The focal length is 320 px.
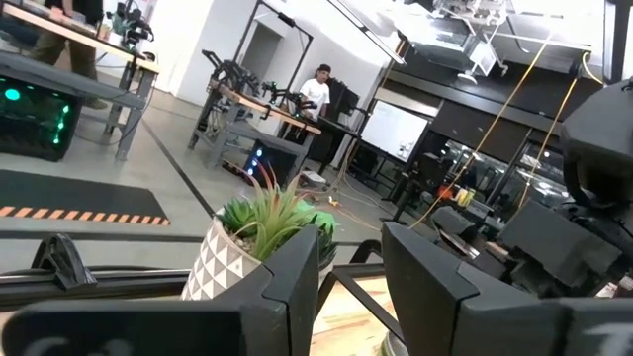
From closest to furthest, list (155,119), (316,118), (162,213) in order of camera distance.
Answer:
(162,213)
(316,118)
(155,119)

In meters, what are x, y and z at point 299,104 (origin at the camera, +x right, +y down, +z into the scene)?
(-0.249, -0.936, 3.899)

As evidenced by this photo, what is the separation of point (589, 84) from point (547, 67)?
526 mm

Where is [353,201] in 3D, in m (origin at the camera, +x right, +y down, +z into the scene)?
(0.469, 0.276, 4.448)

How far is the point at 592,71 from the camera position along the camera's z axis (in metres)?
3.637

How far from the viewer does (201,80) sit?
4746 millimetres

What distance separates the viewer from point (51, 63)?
2.457 meters

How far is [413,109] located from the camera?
16.111 feet

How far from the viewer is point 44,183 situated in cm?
195.5

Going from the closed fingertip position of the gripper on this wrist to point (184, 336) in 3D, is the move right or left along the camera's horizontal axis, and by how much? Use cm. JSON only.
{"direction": "left", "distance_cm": 2.6}

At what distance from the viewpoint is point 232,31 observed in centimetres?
458.4

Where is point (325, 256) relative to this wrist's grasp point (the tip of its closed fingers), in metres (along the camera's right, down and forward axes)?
(-0.004, 0.055, 0.205)

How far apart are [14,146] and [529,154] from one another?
5.023 m

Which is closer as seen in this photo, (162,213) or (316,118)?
(162,213)

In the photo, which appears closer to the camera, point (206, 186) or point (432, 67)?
point (206, 186)

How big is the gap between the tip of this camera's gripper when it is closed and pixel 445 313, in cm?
4.9

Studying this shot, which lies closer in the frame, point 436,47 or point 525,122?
point 525,122

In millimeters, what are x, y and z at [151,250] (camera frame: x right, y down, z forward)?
(-961, 397, 1824)

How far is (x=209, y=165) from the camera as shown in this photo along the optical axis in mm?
3621

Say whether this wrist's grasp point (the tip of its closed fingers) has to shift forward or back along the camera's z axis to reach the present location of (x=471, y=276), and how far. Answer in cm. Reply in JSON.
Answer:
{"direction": "back", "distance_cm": 4.2}

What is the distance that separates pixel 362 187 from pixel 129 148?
10.574ft

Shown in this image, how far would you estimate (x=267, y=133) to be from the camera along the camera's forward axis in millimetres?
3767

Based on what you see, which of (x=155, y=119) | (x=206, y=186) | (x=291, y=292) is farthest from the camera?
(x=155, y=119)

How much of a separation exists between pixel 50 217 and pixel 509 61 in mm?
5274

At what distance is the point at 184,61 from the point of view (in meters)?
4.553

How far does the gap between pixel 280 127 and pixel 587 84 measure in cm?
374.2

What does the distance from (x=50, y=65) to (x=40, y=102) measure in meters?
0.270
